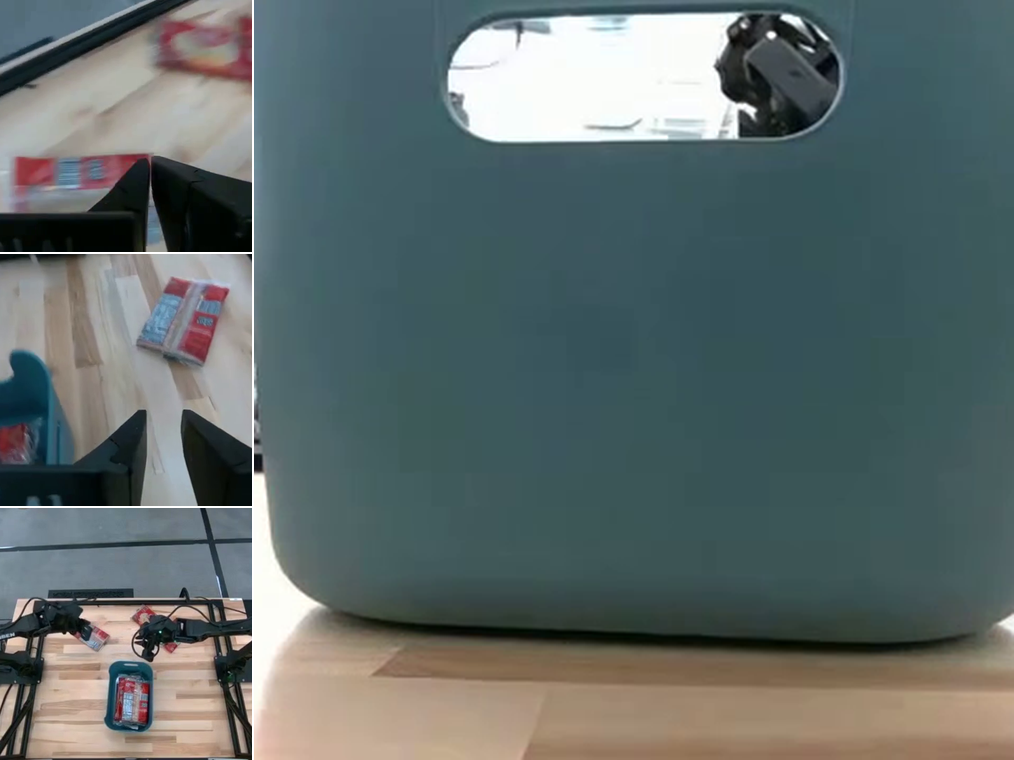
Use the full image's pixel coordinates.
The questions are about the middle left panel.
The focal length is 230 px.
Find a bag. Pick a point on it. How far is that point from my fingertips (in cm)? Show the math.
Where the fingertips would meet: at (165, 420), depth ~ 10.9 cm
Bag: at (183, 317), depth ~ 36.3 cm
Forward = object depth - fingertip depth = 36.3 - 10.9 = 25.4 cm
Right of the fingertips ~ 5.4 cm
Down from the fingertips ~ -12.1 cm
Total distance = sqrt(forward**2 + right**2 + down**2) = sqrt(25.4**2 + 5.4**2 + (-12.1)**2) = 28.6 cm
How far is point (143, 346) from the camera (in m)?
0.345
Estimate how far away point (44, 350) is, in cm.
34.5
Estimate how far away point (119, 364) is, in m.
0.330
